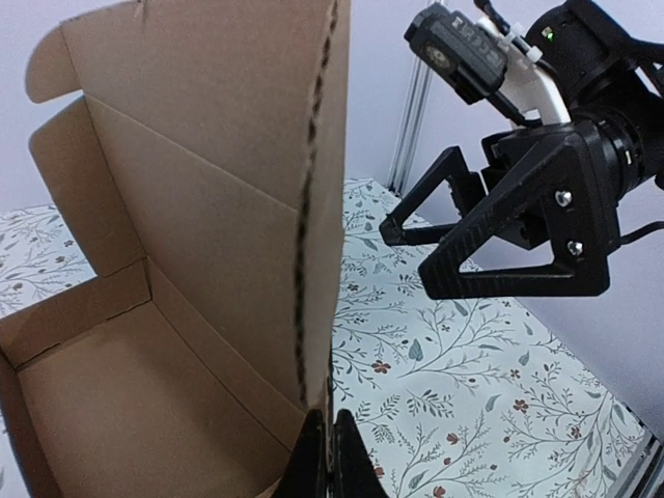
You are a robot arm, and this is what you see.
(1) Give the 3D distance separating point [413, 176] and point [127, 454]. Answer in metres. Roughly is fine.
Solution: 0.73 metres.
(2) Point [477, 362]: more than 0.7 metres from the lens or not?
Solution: No.
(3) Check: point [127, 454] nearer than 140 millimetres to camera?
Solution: No.
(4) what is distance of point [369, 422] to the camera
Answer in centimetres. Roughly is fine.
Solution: 29 centimetres.
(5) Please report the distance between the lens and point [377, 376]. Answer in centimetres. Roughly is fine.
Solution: 33 centimetres.
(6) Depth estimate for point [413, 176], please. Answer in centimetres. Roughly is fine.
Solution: 77 centimetres.
